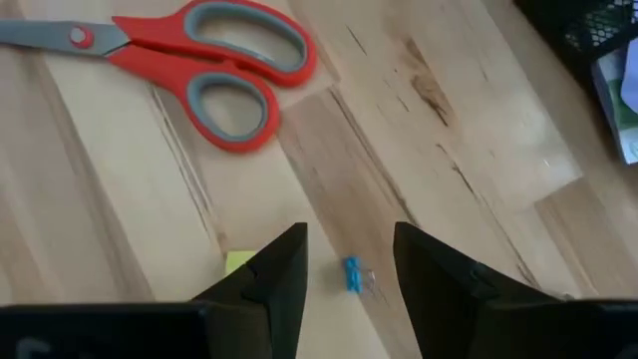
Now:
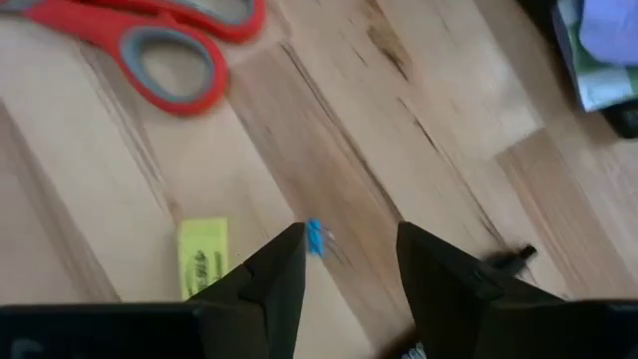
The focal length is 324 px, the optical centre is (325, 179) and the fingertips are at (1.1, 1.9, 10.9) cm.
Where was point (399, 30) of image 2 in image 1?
[441, 80]
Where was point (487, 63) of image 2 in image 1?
[526, 113]
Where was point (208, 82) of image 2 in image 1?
[262, 123]
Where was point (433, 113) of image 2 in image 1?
[472, 159]
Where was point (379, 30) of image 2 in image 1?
[422, 80]
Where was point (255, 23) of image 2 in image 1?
[307, 70]
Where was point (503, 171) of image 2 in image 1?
[541, 219]
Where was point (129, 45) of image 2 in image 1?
[193, 88]
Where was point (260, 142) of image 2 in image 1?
[305, 179]
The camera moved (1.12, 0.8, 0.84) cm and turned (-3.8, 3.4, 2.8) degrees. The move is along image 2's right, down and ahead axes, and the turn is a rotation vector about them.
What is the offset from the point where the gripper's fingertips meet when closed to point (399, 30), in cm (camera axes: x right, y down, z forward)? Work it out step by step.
Same point in image 1: (441, 80)
Lens distortion: small
Corrected for the turn = (441, 80) rotated by (3.8, -3.4, -2.8) degrees = (417, 53)
Disparity in y = 53 − 30 = 23 px
Pixels from centre = 53 − 179 = -126 px
Depth = (focal length × move down − pixels from centre × move ahead) / disparity = (324 × 0.8 − (-126) × 0.84) / 23 = (259.2 − (-105.84)) / 23 = 365.04 / 23 = 15.9 cm
Right of the camera = (x − centre x) × depth / focal length = (399 − 325) × 15.9 / 324 = 3.6 cm
Down from the camera = (y − centre y) × depth / focal length = (30 − 179) × 15.9 / 324 = -7.3 cm
From the fingertips = (right, down, depth) − fingertips = (3.6, -7.3, 15.9) − (1.1, 1.9, 10.9) = (2.5, -9.2, 5.0) cm
Between the fingers? no
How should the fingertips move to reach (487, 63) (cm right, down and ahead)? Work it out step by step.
Same point in image 1: (526, 113)
Lens distortion: small
Corrected for the turn = (526, 113) rotated by (3.8, -3.4, -2.8) degrees = (499, 84)
Disparity in y = 84 − 63 = 21 px
Pixels from centre = 84 − 179 = -95 px
Depth = (focal length × move down − pixels from centre × move ahead) / disparity = (324 × 0.8 − (-95) × 0.84) / 21 = (259.2 − (-79.8)) / 21 = 339 / 21 = 16.1 cm
Right of the camera ≈ 8.2 cm
Down from the camera ≈ -5.8 cm
From the fingertips = (right, down, depth) − fingertips = (8.2, -5.8, 16.1) − (1.1, 1.9, 10.9) = (7.1, -7.7, 5.2) cm
Between the fingers? no
